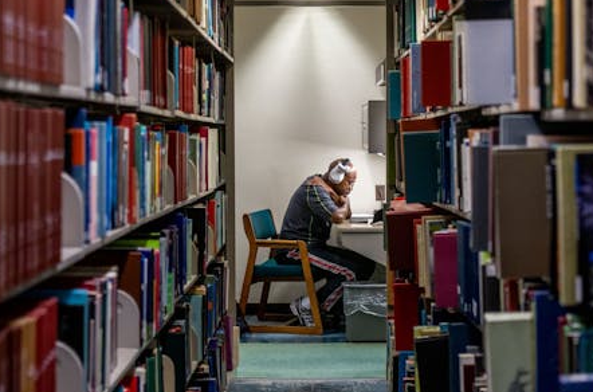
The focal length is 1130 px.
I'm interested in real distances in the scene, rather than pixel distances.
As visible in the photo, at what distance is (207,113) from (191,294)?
122 centimetres

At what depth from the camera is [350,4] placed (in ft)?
29.9

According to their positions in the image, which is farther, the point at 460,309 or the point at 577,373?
the point at 460,309

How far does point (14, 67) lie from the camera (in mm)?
2002

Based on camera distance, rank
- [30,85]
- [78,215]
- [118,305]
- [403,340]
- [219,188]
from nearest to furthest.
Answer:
1. [30,85]
2. [78,215]
3. [118,305]
4. [403,340]
5. [219,188]

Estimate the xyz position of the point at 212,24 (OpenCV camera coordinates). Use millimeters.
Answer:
(-455, -927, 6088)

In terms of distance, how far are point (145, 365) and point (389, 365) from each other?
113 inches

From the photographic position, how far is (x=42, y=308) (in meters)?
2.26

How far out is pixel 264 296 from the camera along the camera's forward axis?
28.0ft

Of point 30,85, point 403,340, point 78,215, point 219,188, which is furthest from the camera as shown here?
point 219,188

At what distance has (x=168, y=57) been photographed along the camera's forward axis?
14.1ft

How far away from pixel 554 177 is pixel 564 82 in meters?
0.22

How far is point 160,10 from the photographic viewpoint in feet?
14.3

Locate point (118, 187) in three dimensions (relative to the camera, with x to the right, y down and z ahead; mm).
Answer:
(-485, -24, 3080)

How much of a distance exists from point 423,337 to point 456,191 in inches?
25.2

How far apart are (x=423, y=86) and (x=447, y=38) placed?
66cm

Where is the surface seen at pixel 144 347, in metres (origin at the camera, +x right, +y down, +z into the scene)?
(-0.47, 0.46, 3.46)

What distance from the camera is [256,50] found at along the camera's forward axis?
9176mm

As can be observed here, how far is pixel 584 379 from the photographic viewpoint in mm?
2049

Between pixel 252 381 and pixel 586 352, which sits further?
pixel 252 381

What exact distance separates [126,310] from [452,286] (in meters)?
1.22

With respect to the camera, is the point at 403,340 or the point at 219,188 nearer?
the point at 403,340

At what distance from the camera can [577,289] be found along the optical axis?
2268 mm
